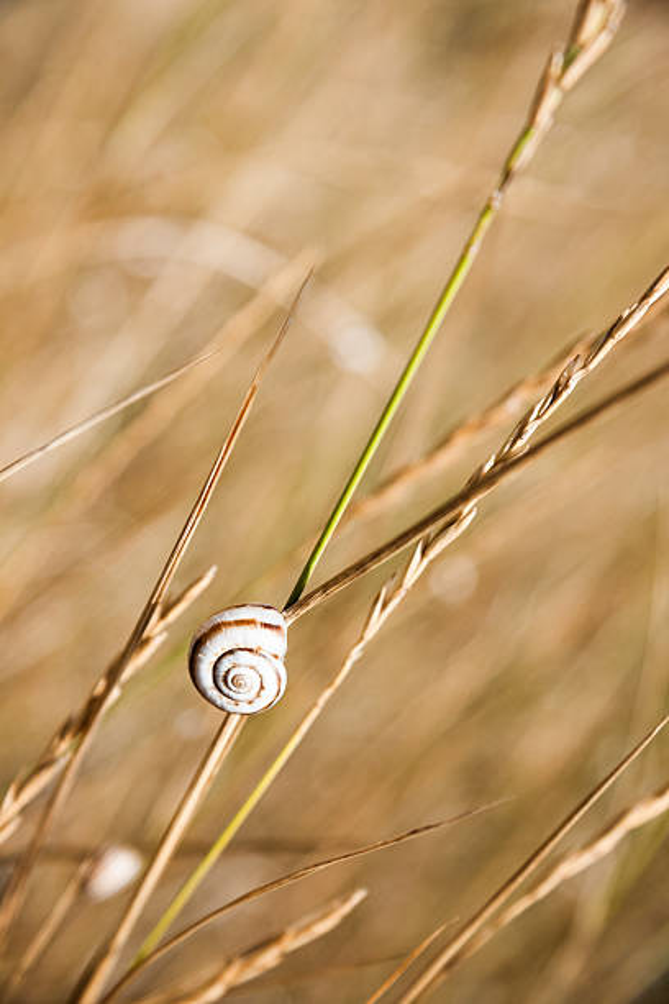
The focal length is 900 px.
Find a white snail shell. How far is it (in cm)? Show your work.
Pixel: (241, 658)
Edge pixels: (227, 711), (254, 604)
Size in pixels = √((254 − 227)² + (711 − 604)²) = 110 px
Physical size ≈ 1.4 cm
Depth = focal length × physical size / size in pixels = 900 × 1.4 / 110 = 11.5 cm
